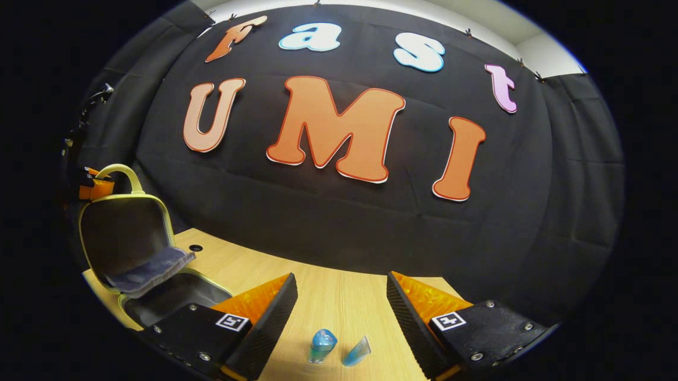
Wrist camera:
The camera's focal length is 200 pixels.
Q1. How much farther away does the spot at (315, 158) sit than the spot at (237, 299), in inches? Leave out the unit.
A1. 17.0

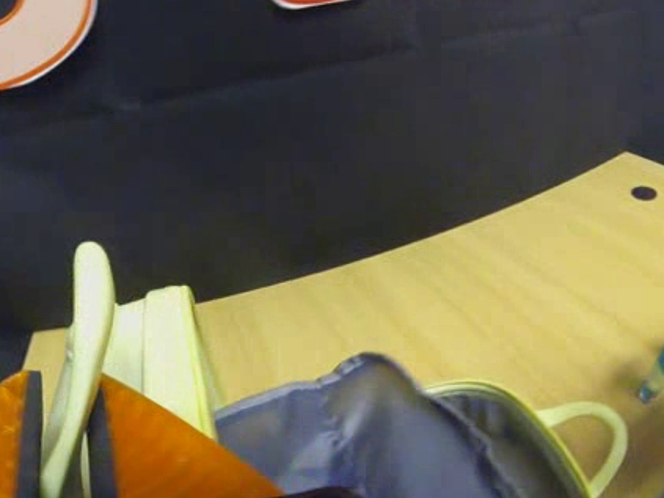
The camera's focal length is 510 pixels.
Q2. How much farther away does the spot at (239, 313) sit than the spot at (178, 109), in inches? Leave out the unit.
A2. 7.0

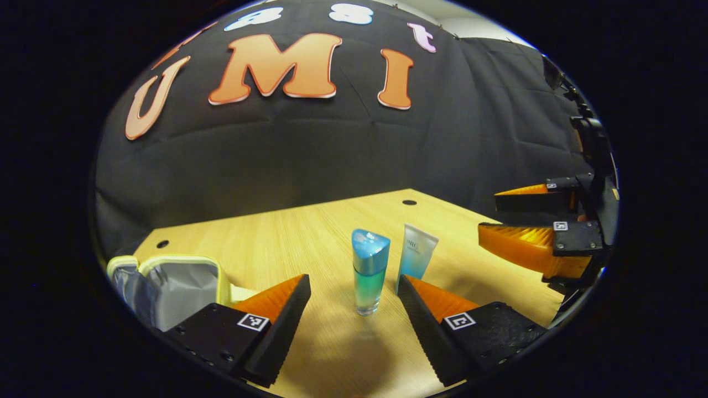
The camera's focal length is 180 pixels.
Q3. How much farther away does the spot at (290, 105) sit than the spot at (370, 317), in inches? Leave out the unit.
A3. 8.2

